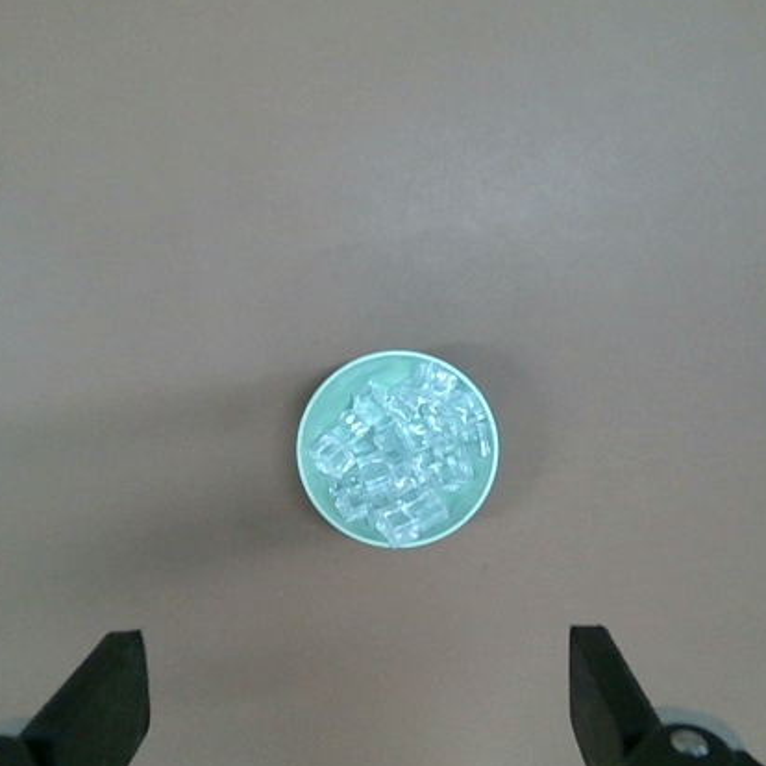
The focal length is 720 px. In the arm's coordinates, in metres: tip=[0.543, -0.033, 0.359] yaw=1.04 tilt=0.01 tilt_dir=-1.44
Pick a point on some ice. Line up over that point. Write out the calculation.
Ice: at (402, 450)
Spot straight below the gripper: (389, 411)
Offset right in the picture ≈ 0.008 m
Offset up in the picture ≈ -0.028 m
Picture right, in the arm's axes = (cos(yaw), sin(yaw)) = (cos(1.04), sin(1.04)) = (0.506, 0.862)
Picture up, in the arm's axes = (-sin(yaw), cos(yaw)) = (-0.862, 0.506)
Move = offset right × picture right + offset up × picture up = 0.008 × (0.506, 0.862) + (-0.028) × (-0.862, 0.506) = (0.028, -0.007) m
Target = tip + move = (0.543, -0.033) + (0.028, -0.007) = (0.571, -0.040) m
Length of the move = √(0.028² + (-0.007)²) = 0.029 m
Lined up before moving (within 0.02 m)? 0.029 ≥ 0.02, so no
